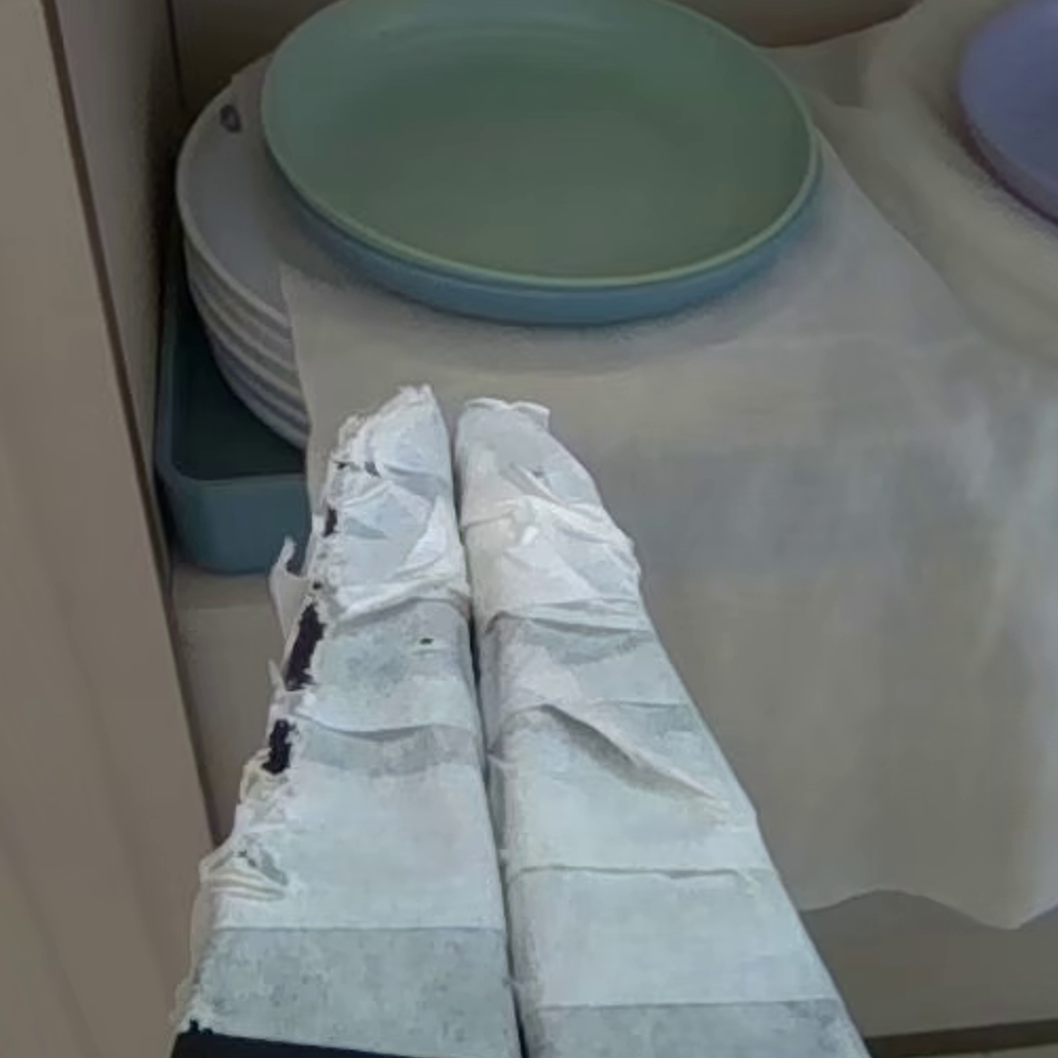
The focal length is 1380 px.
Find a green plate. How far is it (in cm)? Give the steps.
Pixel: (534, 129)
Edge pixels: (261, 119), (817, 144)
Size in pixels = sqrt((817 - 261)^2 + (144 - 119)^2) = 557 px
Real size: about 19.7 cm
Depth = focal length * real size / size in pixels = 1380 * 19.7 / 557 = 48.8 cm
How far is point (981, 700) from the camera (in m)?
0.482
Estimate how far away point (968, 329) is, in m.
0.451
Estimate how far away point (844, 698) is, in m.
0.482
